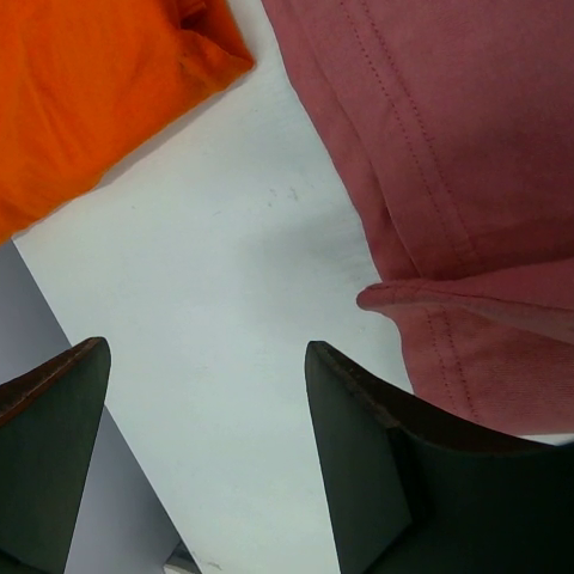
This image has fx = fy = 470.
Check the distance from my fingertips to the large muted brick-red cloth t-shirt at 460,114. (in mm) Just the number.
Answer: 106
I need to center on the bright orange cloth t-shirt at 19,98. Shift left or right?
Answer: left
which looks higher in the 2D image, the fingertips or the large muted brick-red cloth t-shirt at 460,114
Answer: the large muted brick-red cloth t-shirt at 460,114
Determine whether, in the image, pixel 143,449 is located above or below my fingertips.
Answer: below
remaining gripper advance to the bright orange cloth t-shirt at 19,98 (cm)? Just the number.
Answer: 13.5
